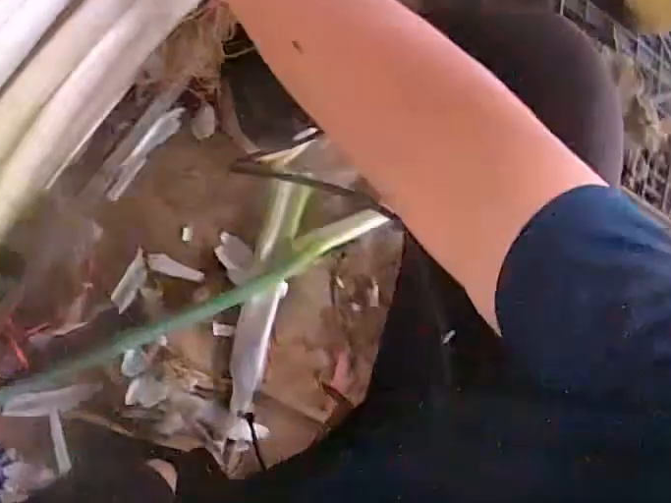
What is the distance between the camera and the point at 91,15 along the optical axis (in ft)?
1.122

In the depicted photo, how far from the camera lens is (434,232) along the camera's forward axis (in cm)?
30.0

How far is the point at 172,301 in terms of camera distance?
756 mm

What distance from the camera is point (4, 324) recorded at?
687mm

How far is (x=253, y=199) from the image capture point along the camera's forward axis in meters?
0.766

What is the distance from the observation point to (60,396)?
0.718 meters
